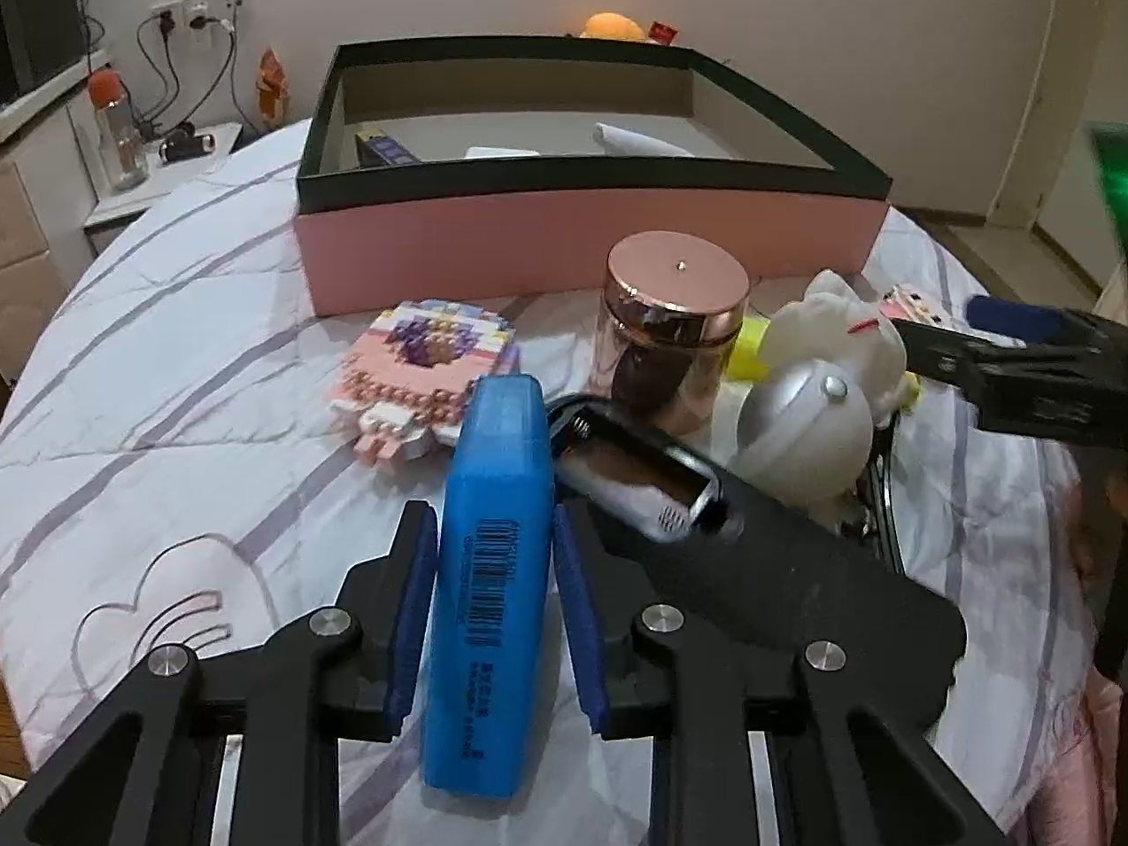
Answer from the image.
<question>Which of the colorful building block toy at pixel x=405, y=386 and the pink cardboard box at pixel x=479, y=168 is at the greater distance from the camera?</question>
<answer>pink cardboard box</answer>
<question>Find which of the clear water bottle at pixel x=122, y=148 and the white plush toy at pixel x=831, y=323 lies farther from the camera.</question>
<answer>clear water bottle</answer>
